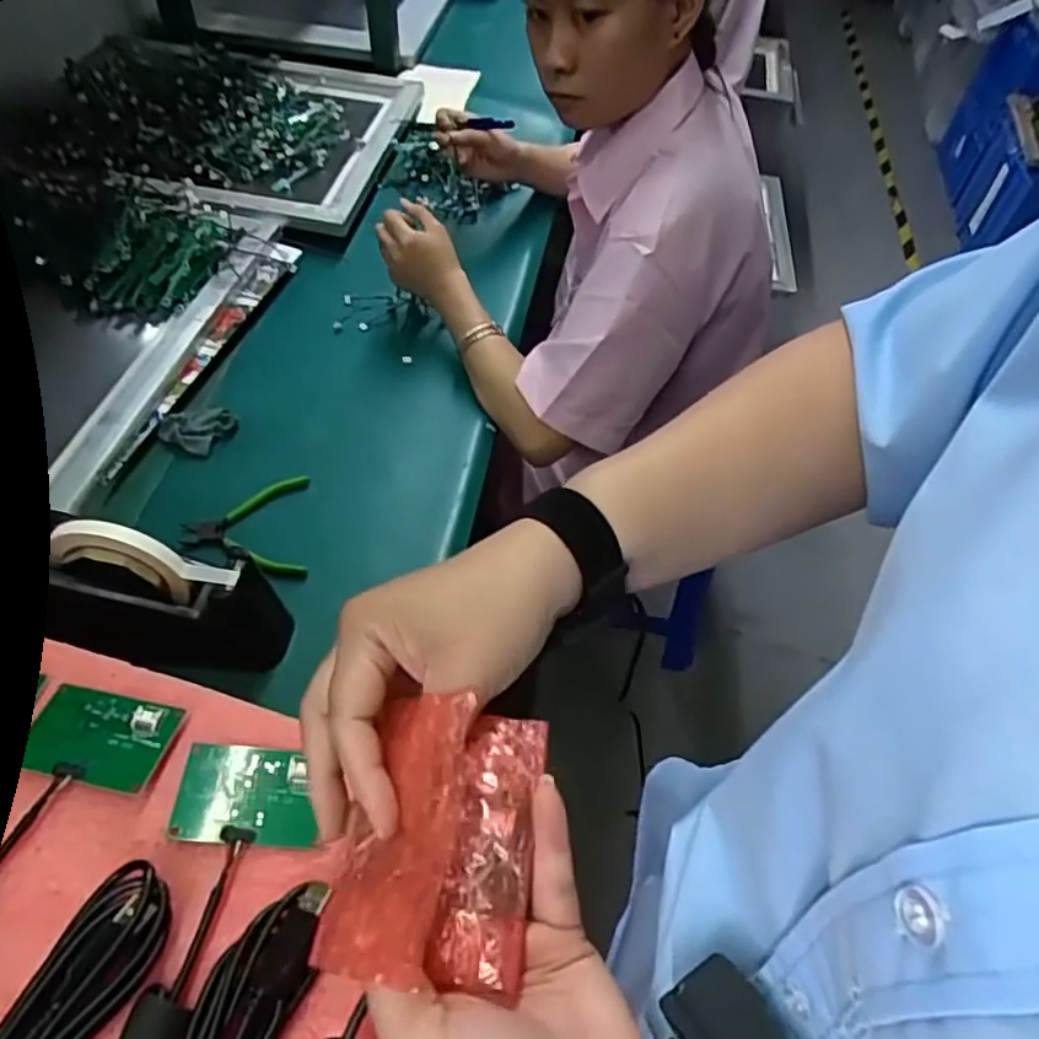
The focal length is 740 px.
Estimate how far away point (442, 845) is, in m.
0.249
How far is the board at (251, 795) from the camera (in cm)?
35.3
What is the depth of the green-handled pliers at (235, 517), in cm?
68.5
